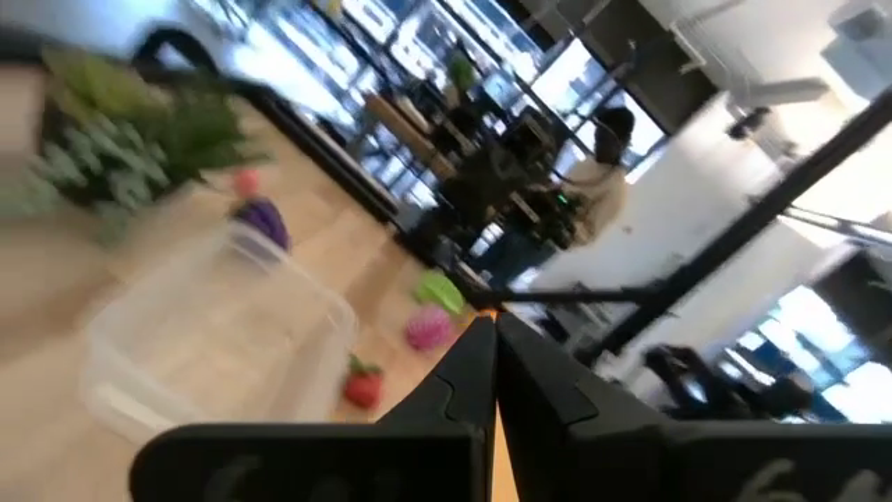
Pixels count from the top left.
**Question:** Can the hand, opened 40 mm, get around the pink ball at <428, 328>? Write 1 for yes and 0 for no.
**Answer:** 0

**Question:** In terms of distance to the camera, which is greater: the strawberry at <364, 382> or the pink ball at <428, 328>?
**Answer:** That's the pink ball.

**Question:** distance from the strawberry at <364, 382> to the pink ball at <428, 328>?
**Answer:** Approximately 15 cm.

